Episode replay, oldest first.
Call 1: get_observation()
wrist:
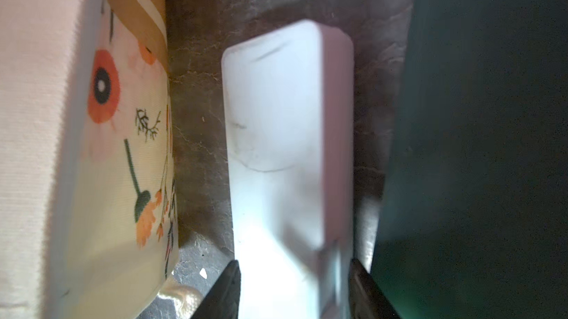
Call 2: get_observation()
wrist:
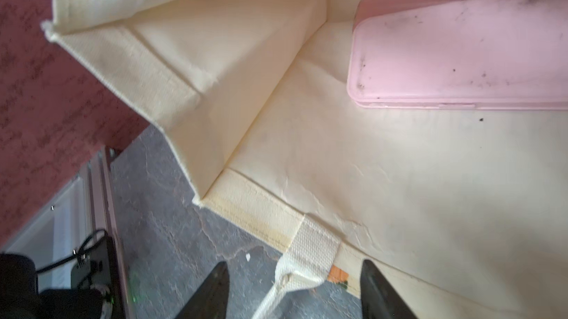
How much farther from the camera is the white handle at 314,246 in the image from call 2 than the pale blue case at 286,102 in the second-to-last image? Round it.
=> 0.09 metres
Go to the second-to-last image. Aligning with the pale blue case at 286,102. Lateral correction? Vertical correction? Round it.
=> left 0.00 metres; up 0.06 metres
